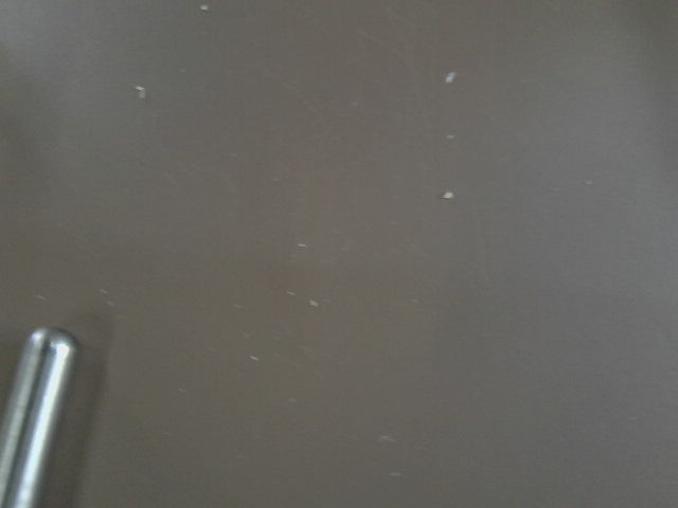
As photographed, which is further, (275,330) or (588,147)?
(588,147)

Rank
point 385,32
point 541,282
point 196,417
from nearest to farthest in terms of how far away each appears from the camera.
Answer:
point 196,417 → point 541,282 → point 385,32

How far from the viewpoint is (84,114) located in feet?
0.89

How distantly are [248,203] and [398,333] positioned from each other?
0.11 meters

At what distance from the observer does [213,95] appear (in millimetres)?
278

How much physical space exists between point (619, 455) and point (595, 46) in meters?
0.23

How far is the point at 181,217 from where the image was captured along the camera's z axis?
0.866 ft

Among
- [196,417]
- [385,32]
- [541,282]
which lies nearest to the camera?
[196,417]

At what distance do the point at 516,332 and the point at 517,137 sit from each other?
0.367 feet

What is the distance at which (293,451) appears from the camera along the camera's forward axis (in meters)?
0.24

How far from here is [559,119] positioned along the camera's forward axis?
0.942ft

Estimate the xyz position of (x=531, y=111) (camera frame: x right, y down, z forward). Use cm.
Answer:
(11.2, -8.5, 28.7)

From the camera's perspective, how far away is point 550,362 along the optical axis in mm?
259

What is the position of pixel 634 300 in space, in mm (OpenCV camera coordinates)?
(161, 24, 268)

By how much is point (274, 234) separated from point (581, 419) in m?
0.19

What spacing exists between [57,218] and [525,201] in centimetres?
25.4

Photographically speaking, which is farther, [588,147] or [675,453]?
[588,147]

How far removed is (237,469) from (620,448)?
7.66 inches

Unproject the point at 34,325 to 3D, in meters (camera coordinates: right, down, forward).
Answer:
(-0.155, 0.035, 0.249)

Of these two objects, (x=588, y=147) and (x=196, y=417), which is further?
(x=588, y=147)

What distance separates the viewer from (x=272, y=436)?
0.805 ft

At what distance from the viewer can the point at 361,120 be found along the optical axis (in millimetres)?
280

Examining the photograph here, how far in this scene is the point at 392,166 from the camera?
0.28 metres
